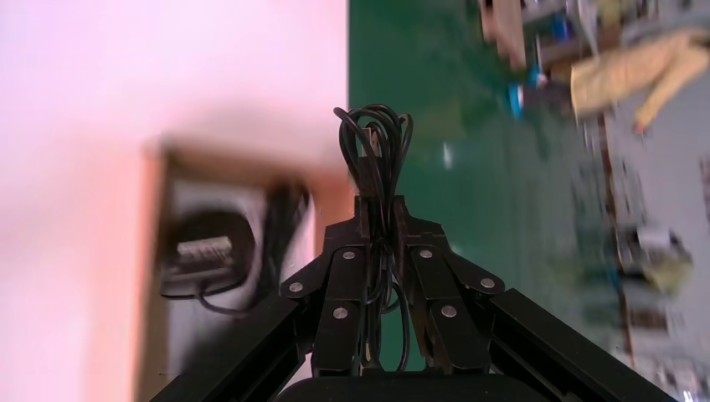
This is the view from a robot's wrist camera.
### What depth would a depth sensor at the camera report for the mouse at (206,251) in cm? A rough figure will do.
34

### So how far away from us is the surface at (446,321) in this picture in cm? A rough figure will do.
9

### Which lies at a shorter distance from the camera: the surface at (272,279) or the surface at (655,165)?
surface at (272,279)

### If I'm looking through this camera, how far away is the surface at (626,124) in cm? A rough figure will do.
425

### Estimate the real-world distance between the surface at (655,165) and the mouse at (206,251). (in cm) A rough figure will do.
510

